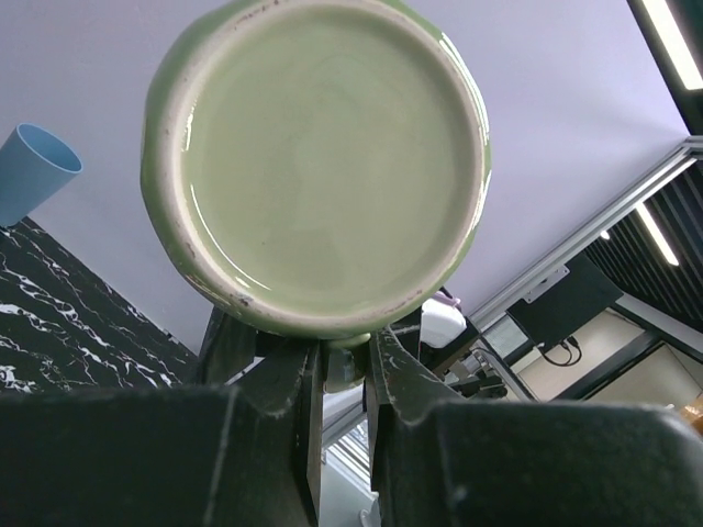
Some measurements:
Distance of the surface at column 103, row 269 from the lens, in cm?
About 70.1 cm.
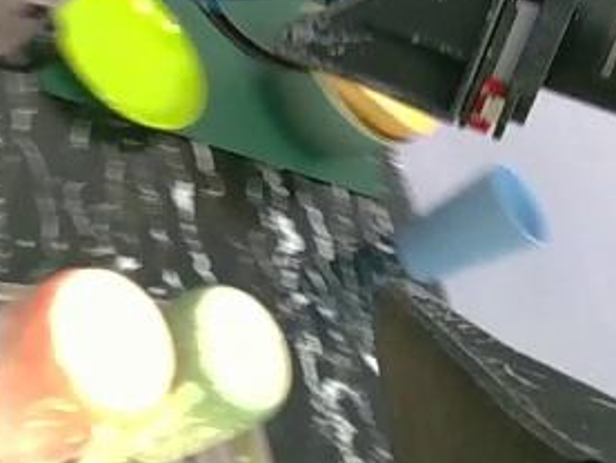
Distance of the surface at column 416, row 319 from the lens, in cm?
About 13.0 cm.
